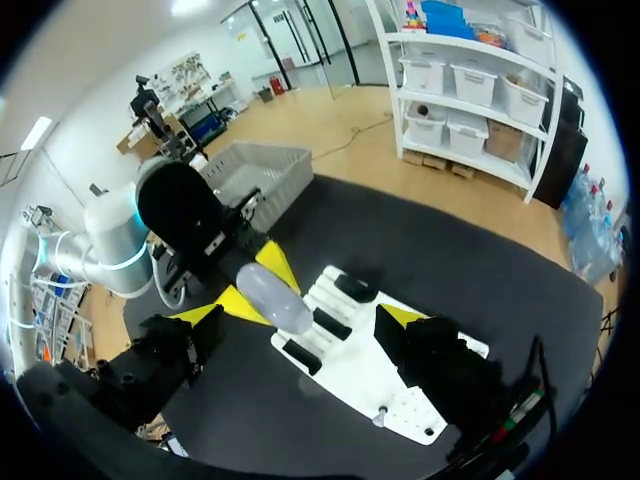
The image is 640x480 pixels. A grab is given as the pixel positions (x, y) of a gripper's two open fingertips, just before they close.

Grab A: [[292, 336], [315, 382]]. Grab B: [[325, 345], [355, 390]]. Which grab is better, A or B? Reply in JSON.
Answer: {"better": "A", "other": "slips"}

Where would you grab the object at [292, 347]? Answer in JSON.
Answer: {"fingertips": [[297, 368], [315, 346]]}

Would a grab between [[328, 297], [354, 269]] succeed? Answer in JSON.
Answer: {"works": true}

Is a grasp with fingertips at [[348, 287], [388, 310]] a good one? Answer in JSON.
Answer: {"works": false, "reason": "finger_hits_object"}

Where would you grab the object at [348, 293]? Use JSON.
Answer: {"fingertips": [[347, 305], [365, 279]]}

